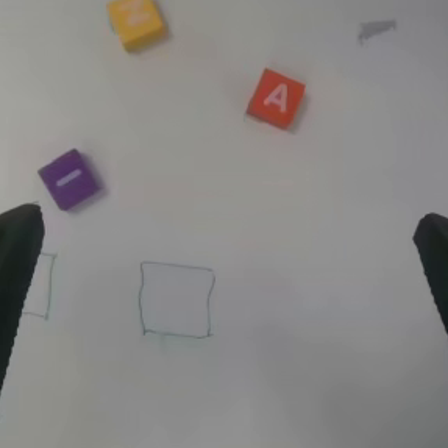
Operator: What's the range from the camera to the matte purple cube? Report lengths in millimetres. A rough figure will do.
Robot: 330
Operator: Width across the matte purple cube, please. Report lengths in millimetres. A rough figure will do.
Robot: 29
